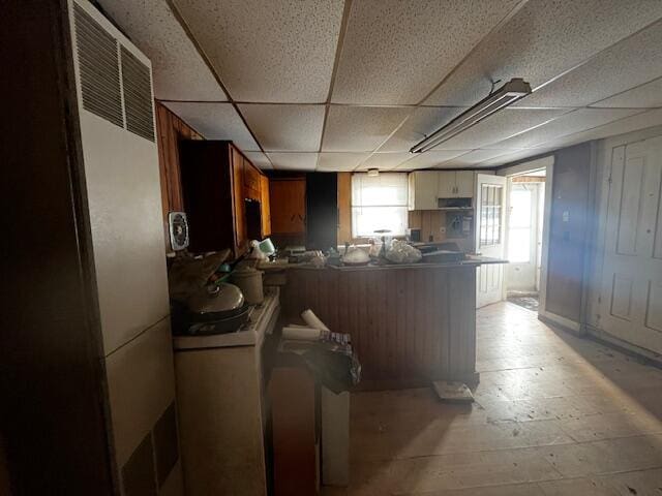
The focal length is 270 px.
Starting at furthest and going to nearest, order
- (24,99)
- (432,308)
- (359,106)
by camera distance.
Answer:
(432,308)
(359,106)
(24,99)

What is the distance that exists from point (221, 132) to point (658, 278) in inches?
175

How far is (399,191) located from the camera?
4.97 meters

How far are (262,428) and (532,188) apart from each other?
21.1 ft

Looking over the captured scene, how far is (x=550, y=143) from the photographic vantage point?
3.21m

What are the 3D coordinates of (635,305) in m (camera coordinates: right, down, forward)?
(3.24, 0.61, 2.87)

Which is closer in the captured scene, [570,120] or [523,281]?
[570,120]

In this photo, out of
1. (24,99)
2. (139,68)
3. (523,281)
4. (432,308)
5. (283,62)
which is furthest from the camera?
(523,281)

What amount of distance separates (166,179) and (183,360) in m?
1.14

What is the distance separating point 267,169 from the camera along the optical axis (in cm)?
456

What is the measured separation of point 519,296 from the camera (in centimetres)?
512

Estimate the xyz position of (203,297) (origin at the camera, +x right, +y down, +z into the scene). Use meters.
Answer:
(-0.65, 0.25, 1.38)

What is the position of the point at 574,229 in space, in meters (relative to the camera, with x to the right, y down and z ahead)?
(3.12, -0.23, 3.45)

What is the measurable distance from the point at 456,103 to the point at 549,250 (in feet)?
9.97

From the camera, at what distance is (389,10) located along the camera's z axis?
106 centimetres

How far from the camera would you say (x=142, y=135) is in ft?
3.48

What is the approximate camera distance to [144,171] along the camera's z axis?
41.8 inches

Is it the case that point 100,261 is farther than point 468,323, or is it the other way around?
point 468,323

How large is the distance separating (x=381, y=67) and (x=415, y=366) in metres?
2.33

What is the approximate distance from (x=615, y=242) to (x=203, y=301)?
422 centimetres

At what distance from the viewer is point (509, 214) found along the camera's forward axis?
4.59 meters

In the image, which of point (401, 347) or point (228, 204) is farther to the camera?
point (401, 347)

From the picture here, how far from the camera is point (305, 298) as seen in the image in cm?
235
